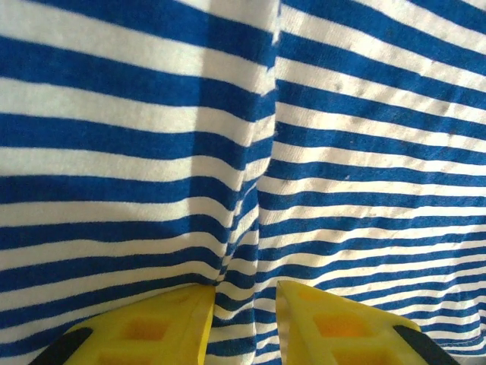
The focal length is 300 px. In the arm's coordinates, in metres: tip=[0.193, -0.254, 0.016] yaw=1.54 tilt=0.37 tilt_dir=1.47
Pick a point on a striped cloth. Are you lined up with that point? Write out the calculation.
Striped cloth: pixel (364, 152)
Where the gripper would land: (241, 296)
Offset right in the picture ≈ 0.040 m
Offset up in the picture ≈ 0.042 m
Picture right, in the arm's axes = (cos(yaw), sin(yaw)) = (cos(1.54), sin(1.54)) = (0.031, 1.000)
Picture up, in the arm's axes = (-sin(yaw), cos(yaw)) = (-1.000, 0.031)
Move = offset right × picture right + offset up × picture up = 0.040 × (0.031, 1.000) + 0.042 × (-1.000, 0.031) = (-0.041, 0.041) m
New position = tip + move = (0.193, -0.254) + (-0.041, 0.041) = (0.152, -0.213) m
Distance to move = √((-0.041)² + 0.041²) = 0.058 m
Lined up (within 0.02 m)? 0.058 ≥ 0.02, so no
